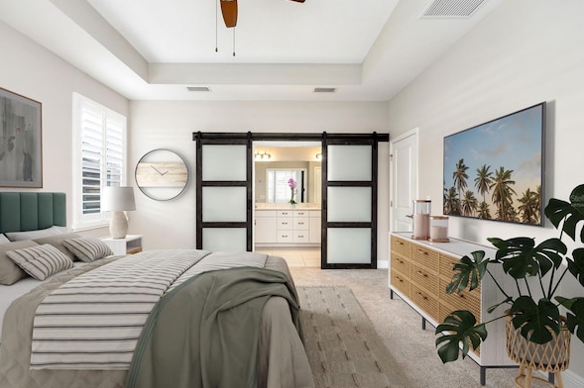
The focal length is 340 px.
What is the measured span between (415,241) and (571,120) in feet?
5.04

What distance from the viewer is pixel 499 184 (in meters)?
2.60

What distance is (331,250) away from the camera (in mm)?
5339

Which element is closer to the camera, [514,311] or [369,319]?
[514,311]

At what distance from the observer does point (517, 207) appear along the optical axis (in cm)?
240

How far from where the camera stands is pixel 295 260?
5.95 m

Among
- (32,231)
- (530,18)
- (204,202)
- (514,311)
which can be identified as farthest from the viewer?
(204,202)

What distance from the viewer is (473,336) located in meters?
1.68

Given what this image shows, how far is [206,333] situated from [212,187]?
12.1ft

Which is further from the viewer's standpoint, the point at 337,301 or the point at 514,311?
the point at 337,301

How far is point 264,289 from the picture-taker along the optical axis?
6.62ft

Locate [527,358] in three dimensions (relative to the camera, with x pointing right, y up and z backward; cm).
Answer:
(120, -84, -172)

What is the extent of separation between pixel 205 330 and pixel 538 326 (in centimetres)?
156

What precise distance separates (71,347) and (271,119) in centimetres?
411

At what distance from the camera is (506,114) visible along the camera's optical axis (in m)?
2.59

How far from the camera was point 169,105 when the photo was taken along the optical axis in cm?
525

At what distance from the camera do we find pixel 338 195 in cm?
536

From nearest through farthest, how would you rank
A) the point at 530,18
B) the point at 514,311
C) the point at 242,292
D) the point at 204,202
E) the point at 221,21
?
1. the point at 514,311
2. the point at 242,292
3. the point at 530,18
4. the point at 221,21
5. the point at 204,202

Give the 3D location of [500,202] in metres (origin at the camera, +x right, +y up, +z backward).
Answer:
(1.58, -0.07, -2.59)

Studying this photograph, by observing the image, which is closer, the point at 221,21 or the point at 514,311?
the point at 514,311

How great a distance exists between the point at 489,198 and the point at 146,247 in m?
4.67

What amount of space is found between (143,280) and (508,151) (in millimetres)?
2644

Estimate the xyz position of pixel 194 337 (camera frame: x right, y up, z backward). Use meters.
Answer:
(-0.51, -0.75, -1.76)
